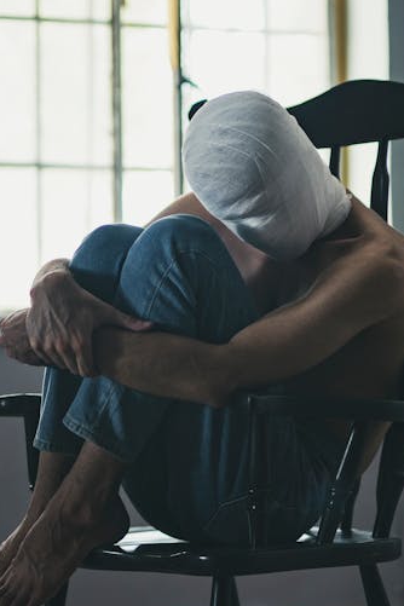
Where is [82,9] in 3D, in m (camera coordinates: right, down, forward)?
(-0.31, -0.77, 3.94)

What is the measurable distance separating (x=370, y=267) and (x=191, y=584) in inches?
67.3

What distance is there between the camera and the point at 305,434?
87.0 inches

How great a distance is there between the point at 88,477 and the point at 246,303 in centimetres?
33

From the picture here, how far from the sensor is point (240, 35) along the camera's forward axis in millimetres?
4001

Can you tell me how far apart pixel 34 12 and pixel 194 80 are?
1.47 ft

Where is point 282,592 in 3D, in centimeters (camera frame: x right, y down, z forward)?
(20, 73, 371)

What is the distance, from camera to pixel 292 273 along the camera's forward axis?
2.37m

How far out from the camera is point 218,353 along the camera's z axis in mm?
1988

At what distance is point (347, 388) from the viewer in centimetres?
221

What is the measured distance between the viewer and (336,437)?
2.27 metres

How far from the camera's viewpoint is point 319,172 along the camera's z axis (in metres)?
2.22

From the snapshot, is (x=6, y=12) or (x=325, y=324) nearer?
(x=325, y=324)

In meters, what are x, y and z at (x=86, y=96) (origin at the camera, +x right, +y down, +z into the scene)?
(-0.30, -0.54, 3.92)

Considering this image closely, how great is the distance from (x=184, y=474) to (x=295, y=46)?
2202mm

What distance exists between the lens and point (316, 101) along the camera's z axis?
2.61 metres

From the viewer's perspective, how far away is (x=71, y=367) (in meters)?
2.03

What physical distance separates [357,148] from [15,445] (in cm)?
119

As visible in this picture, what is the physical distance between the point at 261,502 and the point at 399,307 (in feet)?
1.23

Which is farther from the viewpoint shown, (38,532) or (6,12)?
(6,12)
